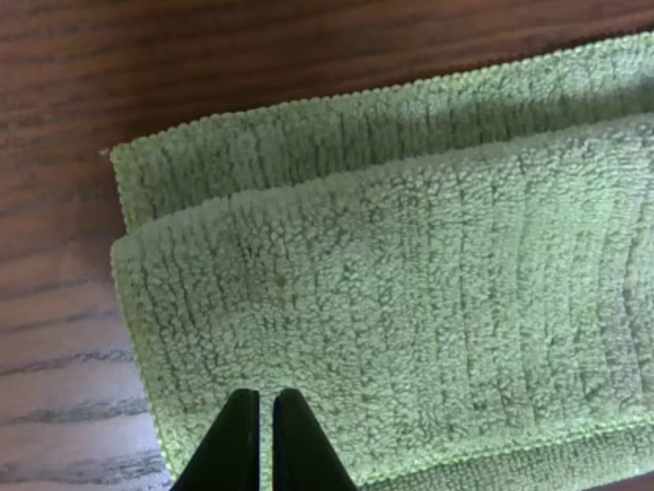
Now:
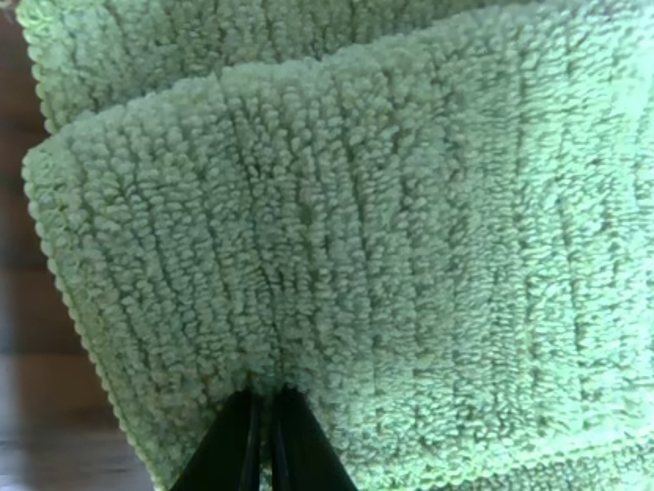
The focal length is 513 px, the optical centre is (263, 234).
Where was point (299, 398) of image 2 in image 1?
moved
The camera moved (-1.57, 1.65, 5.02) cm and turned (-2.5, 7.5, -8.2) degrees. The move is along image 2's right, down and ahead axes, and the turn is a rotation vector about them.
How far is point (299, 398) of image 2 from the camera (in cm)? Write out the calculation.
In image 1: it moved, so can't triangulate
Estimated depth ≈ 8.6 cm
